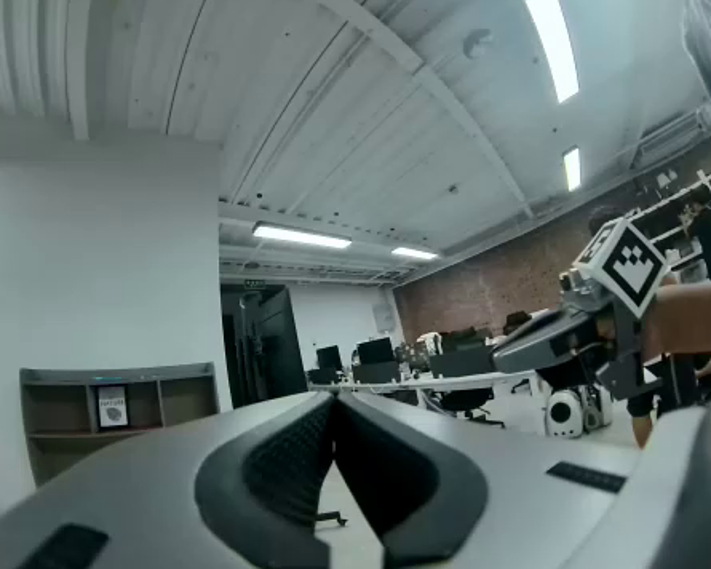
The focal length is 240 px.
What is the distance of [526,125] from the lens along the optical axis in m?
1.911

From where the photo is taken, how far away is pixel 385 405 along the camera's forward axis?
0.097m

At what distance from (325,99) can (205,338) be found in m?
1.744

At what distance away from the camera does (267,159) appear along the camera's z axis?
1836 mm

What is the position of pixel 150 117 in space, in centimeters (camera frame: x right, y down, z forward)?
(-134.6, -113.3, 107.5)

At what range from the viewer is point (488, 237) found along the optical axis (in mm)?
4672

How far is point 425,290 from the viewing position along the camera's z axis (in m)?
5.470

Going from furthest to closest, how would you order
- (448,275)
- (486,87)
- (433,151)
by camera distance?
(448,275) > (433,151) > (486,87)

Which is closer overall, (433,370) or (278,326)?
(278,326)

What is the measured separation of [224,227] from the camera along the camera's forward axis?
257.2 centimetres

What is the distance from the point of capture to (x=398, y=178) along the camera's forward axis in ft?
8.431

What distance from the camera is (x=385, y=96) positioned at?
1528mm

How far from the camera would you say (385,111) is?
1.660 metres

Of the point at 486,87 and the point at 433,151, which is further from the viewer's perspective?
the point at 433,151

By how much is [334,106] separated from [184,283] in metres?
1.584

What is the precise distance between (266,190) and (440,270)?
4.312 meters

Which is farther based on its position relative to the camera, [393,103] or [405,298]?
[405,298]

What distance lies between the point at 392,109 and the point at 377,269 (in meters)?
3.228

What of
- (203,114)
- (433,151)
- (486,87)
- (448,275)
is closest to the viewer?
(203,114)

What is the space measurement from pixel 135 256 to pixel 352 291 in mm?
4296

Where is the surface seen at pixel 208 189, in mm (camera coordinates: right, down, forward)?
(-976, -642, 1371)

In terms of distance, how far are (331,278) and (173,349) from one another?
356.7cm

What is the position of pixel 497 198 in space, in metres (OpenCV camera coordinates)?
(2.277, -1.333, 3.471)
